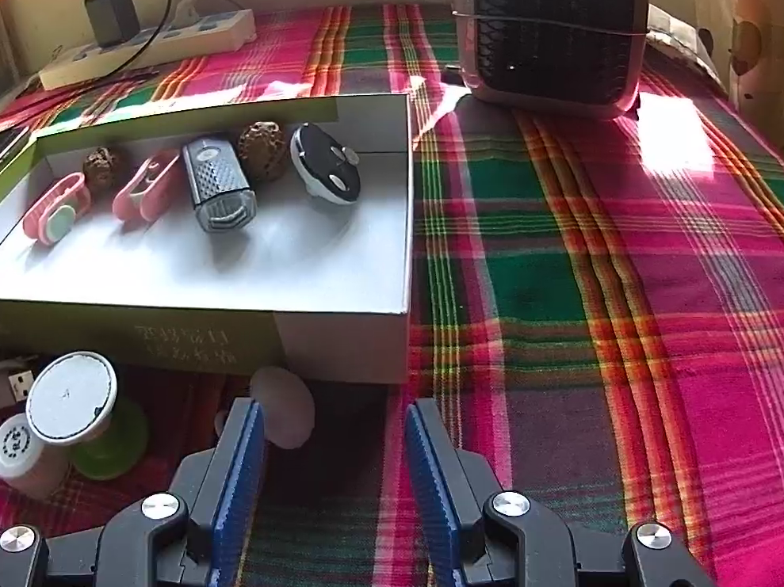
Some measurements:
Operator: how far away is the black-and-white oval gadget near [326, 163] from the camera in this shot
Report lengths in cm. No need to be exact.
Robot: 21 cm
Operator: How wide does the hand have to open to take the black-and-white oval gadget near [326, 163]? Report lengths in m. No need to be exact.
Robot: 0.04 m
